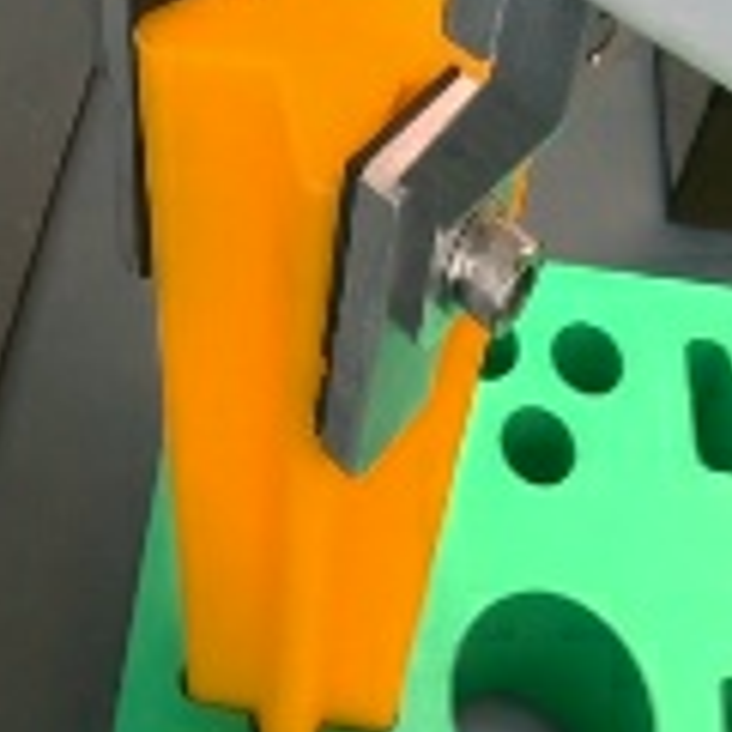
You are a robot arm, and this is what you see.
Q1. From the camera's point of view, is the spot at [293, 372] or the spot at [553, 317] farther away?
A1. In terms of distance to the camera, between the spot at [553, 317] and the spot at [293, 372] the larger belongs to the spot at [553, 317].

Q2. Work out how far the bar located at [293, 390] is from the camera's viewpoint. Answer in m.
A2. Measured from the camera, the bar located at [293, 390] is 0.142 metres away.

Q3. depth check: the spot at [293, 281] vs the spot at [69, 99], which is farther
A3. Of the spot at [293, 281] and the spot at [69, 99], the more remote from the camera is the spot at [69, 99].

